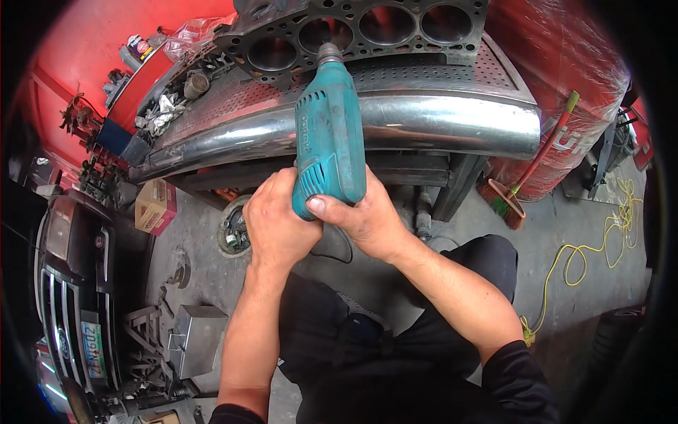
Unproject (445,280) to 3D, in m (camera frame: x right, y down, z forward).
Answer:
(0.133, 0.072, 0.223)

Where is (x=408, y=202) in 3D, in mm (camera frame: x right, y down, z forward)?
(314, -66, 847)

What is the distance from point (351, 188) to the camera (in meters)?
0.187

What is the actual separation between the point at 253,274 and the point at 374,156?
0.380 meters

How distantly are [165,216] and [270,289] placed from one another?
1542 mm

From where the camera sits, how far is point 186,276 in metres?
1.070

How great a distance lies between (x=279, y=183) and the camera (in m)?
0.225

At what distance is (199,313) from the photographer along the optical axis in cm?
79.2

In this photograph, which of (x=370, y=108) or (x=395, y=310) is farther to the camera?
(x=395, y=310)

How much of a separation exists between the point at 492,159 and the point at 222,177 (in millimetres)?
1069

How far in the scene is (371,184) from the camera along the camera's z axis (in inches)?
8.91

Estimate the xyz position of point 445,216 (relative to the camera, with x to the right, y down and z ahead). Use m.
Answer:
(0.415, -0.012, 0.716)

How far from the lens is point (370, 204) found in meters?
0.222

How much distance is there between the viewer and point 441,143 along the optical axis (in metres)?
0.264

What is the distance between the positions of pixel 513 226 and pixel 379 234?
0.791 metres

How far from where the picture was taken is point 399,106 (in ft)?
0.815

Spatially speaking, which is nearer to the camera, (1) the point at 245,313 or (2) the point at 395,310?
(1) the point at 245,313

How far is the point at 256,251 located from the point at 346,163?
14.6 centimetres

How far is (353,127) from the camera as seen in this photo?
19.5 centimetres

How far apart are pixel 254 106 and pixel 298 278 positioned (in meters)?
0.459
